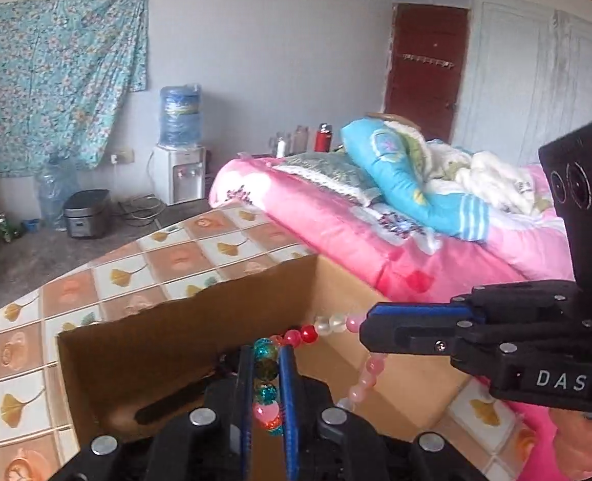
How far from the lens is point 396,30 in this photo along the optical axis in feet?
8.513

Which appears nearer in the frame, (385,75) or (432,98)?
(432,98)

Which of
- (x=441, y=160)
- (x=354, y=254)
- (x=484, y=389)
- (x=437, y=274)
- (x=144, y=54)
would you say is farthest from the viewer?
(x=144, y=54)

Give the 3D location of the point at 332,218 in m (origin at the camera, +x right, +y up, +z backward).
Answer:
(0.075, 0.045, -0.655)

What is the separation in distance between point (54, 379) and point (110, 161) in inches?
70.38

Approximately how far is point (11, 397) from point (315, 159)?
32.95 inches

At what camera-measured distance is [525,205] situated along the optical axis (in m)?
0.710

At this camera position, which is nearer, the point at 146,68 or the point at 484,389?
the point at 484,389

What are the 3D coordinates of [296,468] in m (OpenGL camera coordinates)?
(0.002, -0.055, -0.062)

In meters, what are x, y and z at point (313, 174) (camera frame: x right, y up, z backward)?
(0.048, 0.172, -0.808)

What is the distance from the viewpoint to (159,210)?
1.804 metres

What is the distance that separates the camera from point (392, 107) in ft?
9.568

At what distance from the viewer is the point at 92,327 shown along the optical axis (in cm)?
23.1

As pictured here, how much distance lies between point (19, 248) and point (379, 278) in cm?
177.7

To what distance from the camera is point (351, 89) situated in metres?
2.663

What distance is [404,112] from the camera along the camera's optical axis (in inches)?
111.27

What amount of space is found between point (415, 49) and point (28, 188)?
335.9cm

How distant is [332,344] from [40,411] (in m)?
0.371

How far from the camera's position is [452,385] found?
0.250m

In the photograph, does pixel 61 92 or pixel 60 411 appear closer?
pixel 60 411

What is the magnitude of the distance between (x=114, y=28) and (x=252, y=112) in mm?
1165

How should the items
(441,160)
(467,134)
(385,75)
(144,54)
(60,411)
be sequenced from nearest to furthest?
(60,411), (441,160), (144,54), (467,134), (385,75)

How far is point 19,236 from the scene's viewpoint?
4.353 ft
